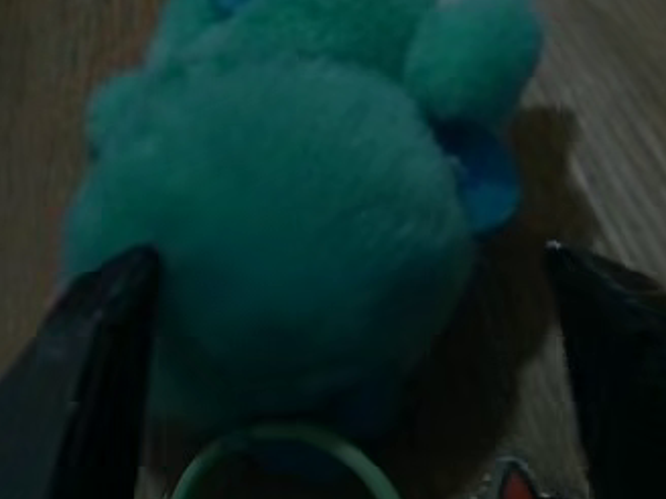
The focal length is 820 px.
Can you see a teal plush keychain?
yes
